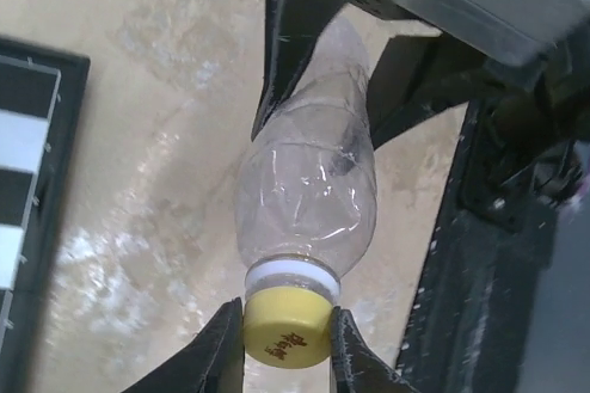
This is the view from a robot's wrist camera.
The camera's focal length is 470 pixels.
Operator: If y grows downward from the top of the photo, does the bottle at column 306, row 194 have a smaller y than the yellow cap at column 287, row 335?
Robot: Yes.
Operator: If y counts upward from the bottom of the image, does min(y of the yellow cap at column 287, row 335, y of the bottle at column 306, row 194) equal the y of the yellow cap at column 287, row 335?
Robot: Yes.
